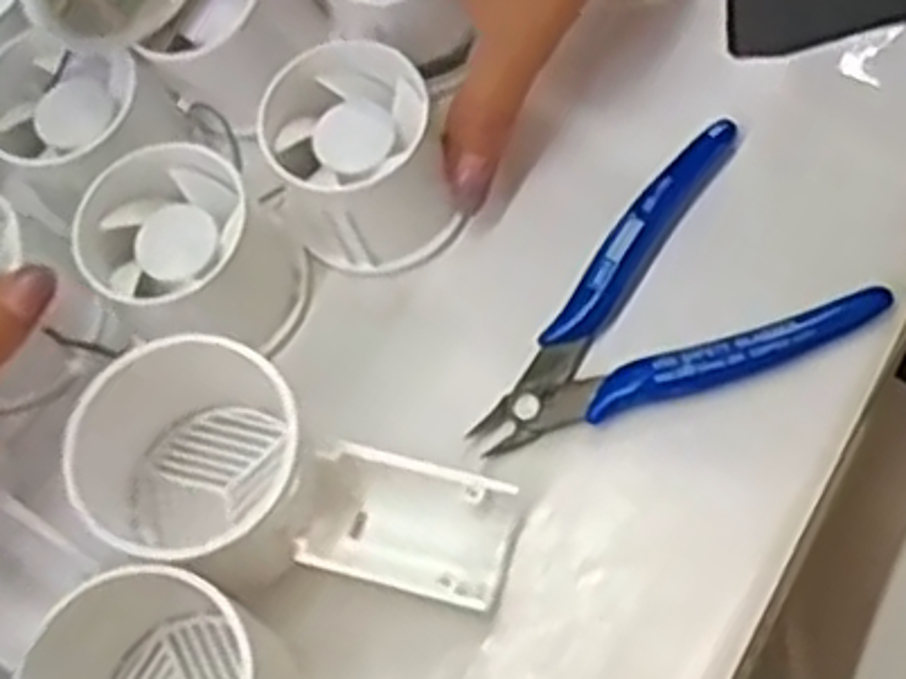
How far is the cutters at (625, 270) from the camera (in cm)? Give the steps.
Endpoints: (470, 438), (893, 297)
Real size ≈ 13.2 cm
Size in the image = √((893 - 470)² + (438 - 297)²) = 446 px
Focal length ≈ 1310 px
Depth = focal length · real size / size in the image = 1310 · 13.2 / 446 = 38.8 cm
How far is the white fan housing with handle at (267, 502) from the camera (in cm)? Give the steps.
Endpoints: (72, 411), (508, 564)
Real size ≈ 12.8 cm
Size in the image = √((508 - 72)² + (564 - 411)²) = 462 px
Depth = focal length · real size / size in the image = 1310 · 12.8 / 462 = 36.3 cm
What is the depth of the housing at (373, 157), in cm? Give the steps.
Endpoints: (316, 45), (392, 274)
Real size ≈ 7.4 cm
Size in the image = √((392 - 316)² + (274 - 45)²) = 241 px
Depth = focal length · real size / size in the image = 1310 · 7.4 / 241 = 40.2 cm
